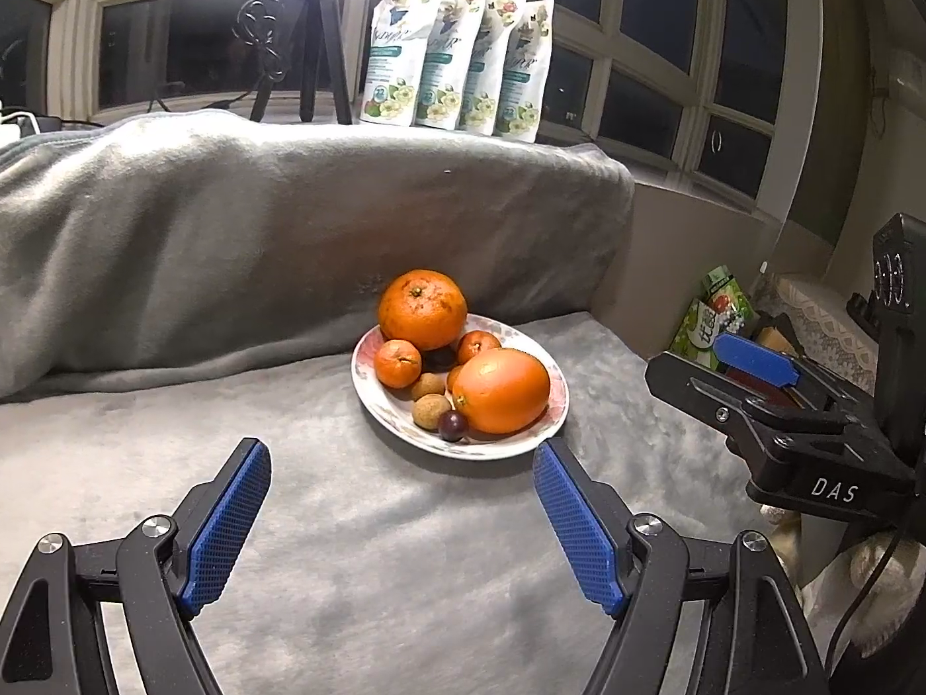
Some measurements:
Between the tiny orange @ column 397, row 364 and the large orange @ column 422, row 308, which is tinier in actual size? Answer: the tiny orange
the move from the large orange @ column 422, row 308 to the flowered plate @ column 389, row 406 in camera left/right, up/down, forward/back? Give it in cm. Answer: 2.6 centimeters left, then 7.5 centimeters down, then 1.9 centimeters back
